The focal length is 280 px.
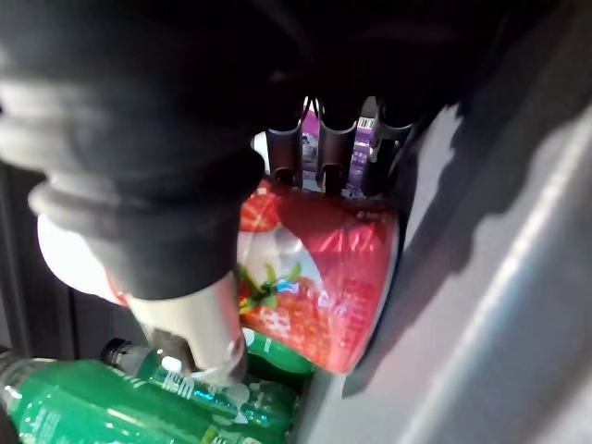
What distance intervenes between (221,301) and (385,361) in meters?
0.047

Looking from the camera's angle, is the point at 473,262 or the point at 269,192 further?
the point at 269,192

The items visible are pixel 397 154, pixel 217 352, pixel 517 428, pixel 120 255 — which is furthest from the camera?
pixel 397 154

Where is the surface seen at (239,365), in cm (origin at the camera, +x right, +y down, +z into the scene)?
(-1.6, 4.3, 9.1)

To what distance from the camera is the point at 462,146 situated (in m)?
0.065

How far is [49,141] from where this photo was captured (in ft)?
0.146

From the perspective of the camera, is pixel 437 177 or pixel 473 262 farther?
pixel 437 177

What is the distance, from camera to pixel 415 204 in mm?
88

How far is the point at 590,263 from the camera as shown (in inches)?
1.12

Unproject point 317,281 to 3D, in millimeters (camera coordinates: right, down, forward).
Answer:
(9, 15, 88)

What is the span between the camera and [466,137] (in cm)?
6.5

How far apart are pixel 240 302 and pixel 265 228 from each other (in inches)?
1.01

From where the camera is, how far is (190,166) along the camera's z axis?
0.168 ft

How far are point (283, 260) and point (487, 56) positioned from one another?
73 millimetres

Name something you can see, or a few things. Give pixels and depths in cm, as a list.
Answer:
- jar (323, 268): 8.7 cm

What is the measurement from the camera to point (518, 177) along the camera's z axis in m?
0.042

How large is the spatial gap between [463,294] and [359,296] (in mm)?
39

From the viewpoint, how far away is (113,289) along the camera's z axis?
10.8cm
